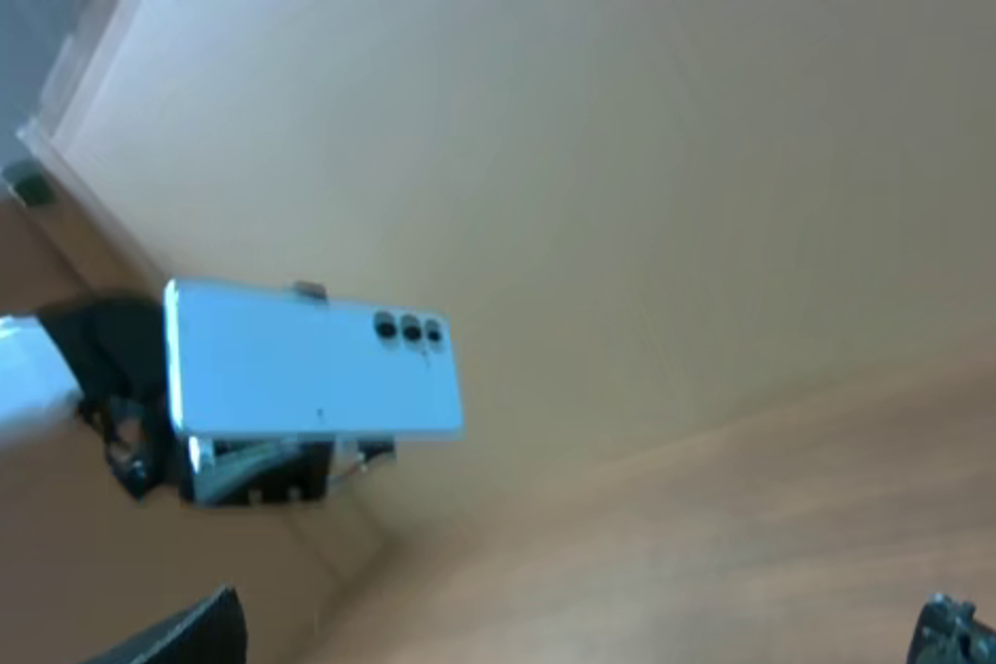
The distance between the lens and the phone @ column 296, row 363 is 31.5 cm.
